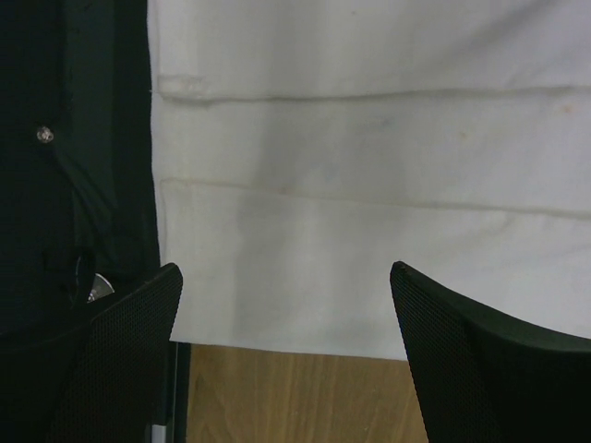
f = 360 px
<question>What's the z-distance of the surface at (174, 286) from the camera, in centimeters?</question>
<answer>I'd say 14.1cm.</answer>
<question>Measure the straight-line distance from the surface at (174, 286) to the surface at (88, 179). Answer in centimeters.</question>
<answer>Just about 11.2cm.</answer>
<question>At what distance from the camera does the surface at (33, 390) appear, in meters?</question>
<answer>Maybe 0.067m.</answer>
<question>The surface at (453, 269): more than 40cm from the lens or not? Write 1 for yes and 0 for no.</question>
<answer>0</answer>
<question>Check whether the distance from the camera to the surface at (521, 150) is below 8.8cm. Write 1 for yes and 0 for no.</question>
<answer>0</answer>
